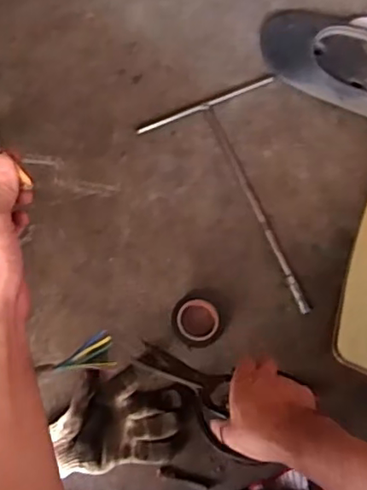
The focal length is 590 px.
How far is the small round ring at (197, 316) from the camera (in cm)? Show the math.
Endpoints: (197, 290), (197, 348)
True span ≈ 6.9 cm
Span in pixels = 348 − 290 = 58 px
Distance = focal length × true span ÷ span in pixels = 590 × 6.9 ÷ 58 = 70.2 cm
